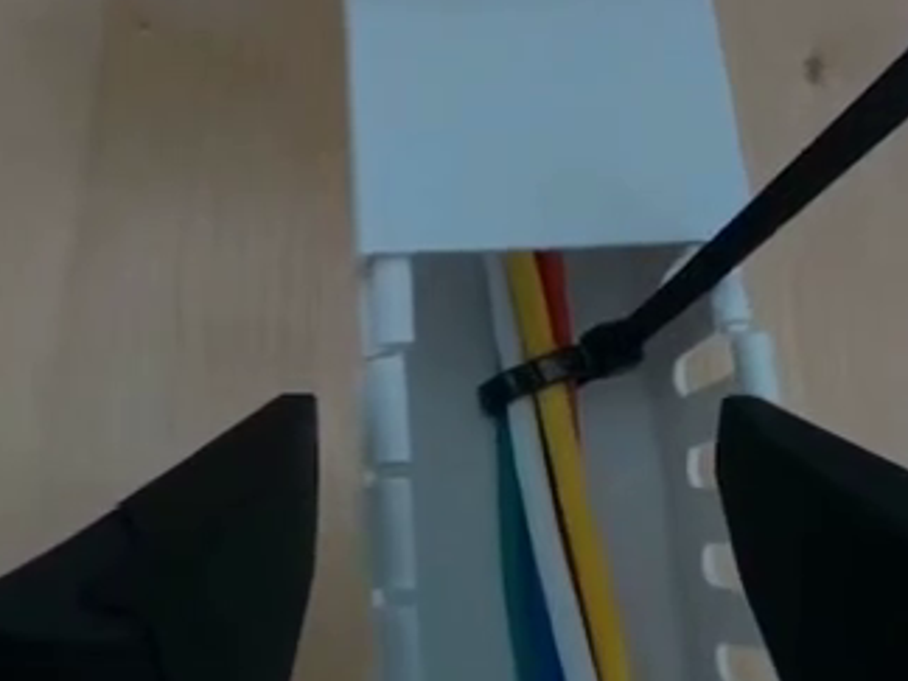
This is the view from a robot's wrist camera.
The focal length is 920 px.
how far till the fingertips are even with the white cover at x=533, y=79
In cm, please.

Around 2.3cm forward.

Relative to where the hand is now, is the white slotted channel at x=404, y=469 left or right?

Confirmed: left.

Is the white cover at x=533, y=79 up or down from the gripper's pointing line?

Move up.

